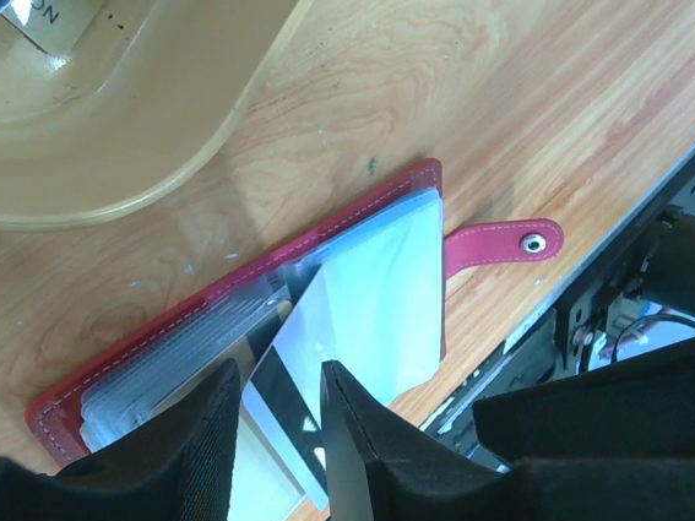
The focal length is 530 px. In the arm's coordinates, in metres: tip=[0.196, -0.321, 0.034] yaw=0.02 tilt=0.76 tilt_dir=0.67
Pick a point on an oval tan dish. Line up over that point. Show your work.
Oval tan dish: pixel (45, 141)
Where the gripper would land: (239, 338)
Gap right in the image ≈ -0.047 m
Gap up in the image ≈ 0.063 m
Image right, in the arm's axes = (cos(yaw), sin(yaw)) = (cos(0.02), sin(0.02)) = (1.000, 0.020)
Image up, in the arm's axes = (-sin(yaw), cos(yaw)) = (-0.020, 1.000)
Move = gap right × image right + gap up × image up = -0.047 × (1.000, 0.020) + 0.063 × (-0.020, 1.000) = (-0.048, 0.062) m
Goal = tip + move = (0.196, -0.321) + (-0.048, 0.062) = (0.148, -0.259) m
Length of the move = √((-0.048)² + 0.062²) = 0.078 m
Lined up already (within 0.02 m)? 0.078 ≥ 0.02, so no
